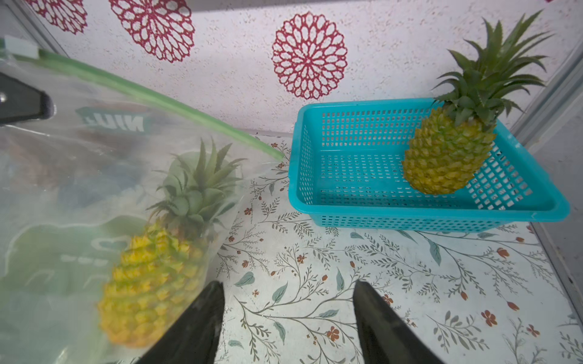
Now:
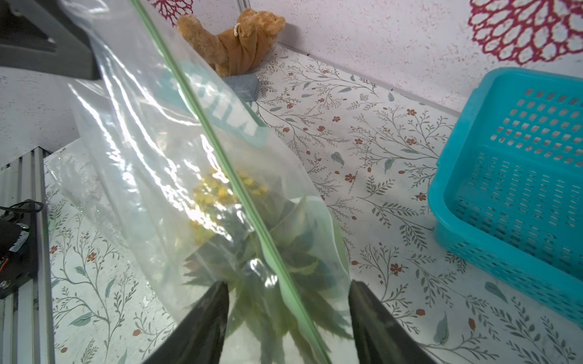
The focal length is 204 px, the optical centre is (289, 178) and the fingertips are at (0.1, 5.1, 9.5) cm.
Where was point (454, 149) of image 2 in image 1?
[294, 163]
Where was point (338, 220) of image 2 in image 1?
[250, 248]
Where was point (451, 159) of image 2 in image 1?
[294, 169]
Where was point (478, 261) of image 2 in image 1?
[338, 223]
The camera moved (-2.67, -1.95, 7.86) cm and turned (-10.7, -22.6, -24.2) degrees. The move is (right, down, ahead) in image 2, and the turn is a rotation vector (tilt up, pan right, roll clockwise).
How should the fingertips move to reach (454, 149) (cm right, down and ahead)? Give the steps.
In image 1: (294, 163)
Lens distortion: small
With the camera's turn undone = (294, 163) rotated by (10.7, 22.6, 24.2) degrees = (395, 143)
Shift in x = 395 − 454 = -59 px
Pixels from centre = 395 − 289 = 106 px
Depth = (focal length × move right − pixels from centre × move ahead) ÷ shift = (204 × (-2.67) − 106 × 7.86) ÷ (-59) = (-544.68 − 833.16) ÷ (-59) = -1377.84 ÷ (-59) = 23.4 cm
Right of the camera ≈ 19.0 cm
Down from the camera ≈ -3.1 cm
From the fingertips = (right, down, depth) − fingertips = (19.0, -3.1, 23.4) − (0.1, 5.1, 9.5) = (18.9, -8.2, 13.9) cm
Would the fingertips close on that exact spot? no
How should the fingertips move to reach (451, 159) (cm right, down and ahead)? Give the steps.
In image 1: (294, 169)
Lens distortion: small
With the camera's turn undone = (294, 169) rotated by (10.7, 22.6, 24.2) degrees = (391, 150)
Shift in x = 391 − 451 = -60 px
Pixels from centre = 391 − 289 = 102 px
Depth = (focal length × move right − pixels from centre × move ahead) ÷ shift = (204 × (-2.67) − 102 × 7.86) ÷ (-60) = (-544.68 − 801.72) ÷ (-60) = -1346.4 ÷ (-60) = 22.4 cm
Right of the camera ≈ 17.9 cm
Down from the camera ≈ -2.0 cm
From the fingertips = (right, down, depth) − fingertips = (17.9, -2.0, 22.4) − (0.1, 5.1, 9.5) = (17.8, -7.1, 12.9) cm
Would the fingertips close on that exact spot? no
